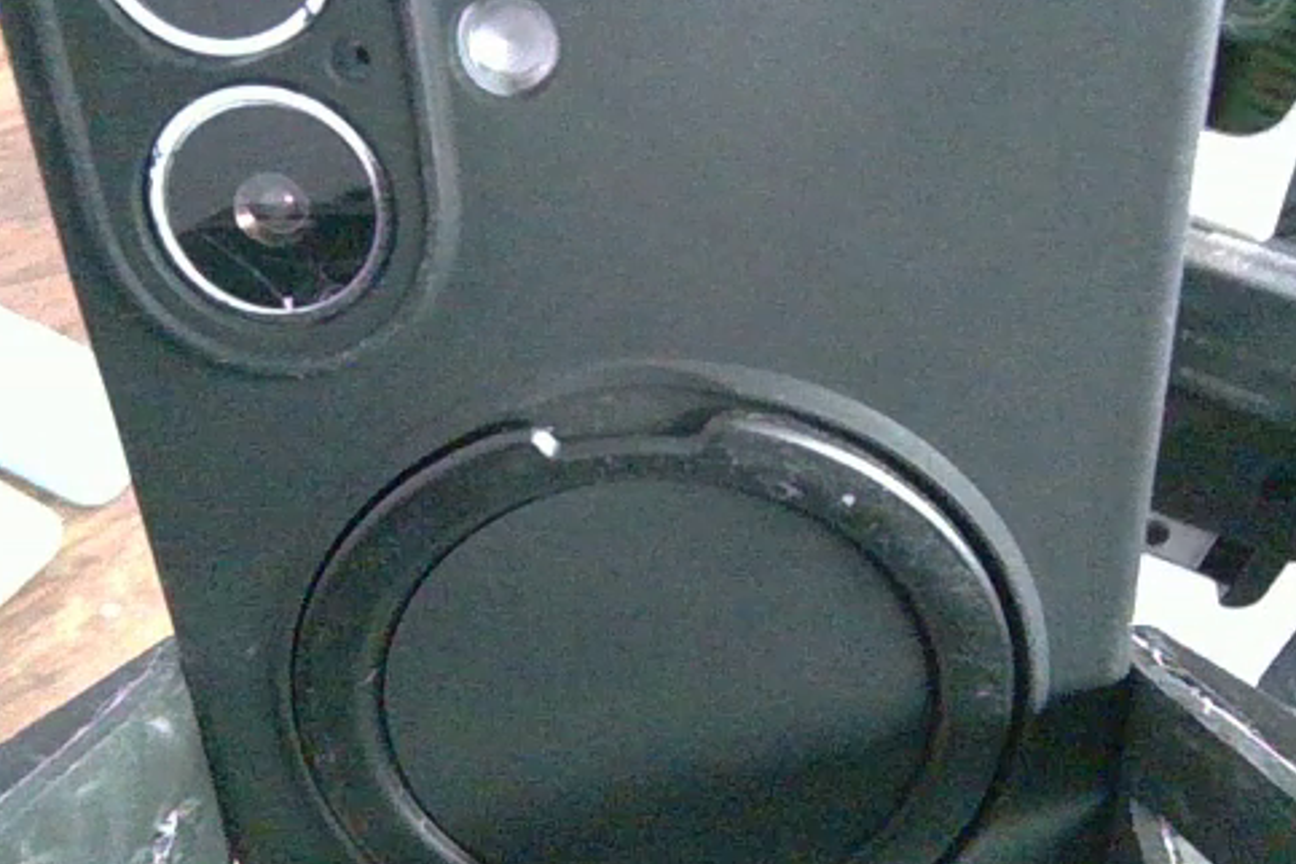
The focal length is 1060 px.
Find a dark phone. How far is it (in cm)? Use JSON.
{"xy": [613, 103], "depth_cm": 6.8}
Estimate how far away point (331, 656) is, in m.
0.08
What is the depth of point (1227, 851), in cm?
7.1
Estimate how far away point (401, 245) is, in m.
0.07
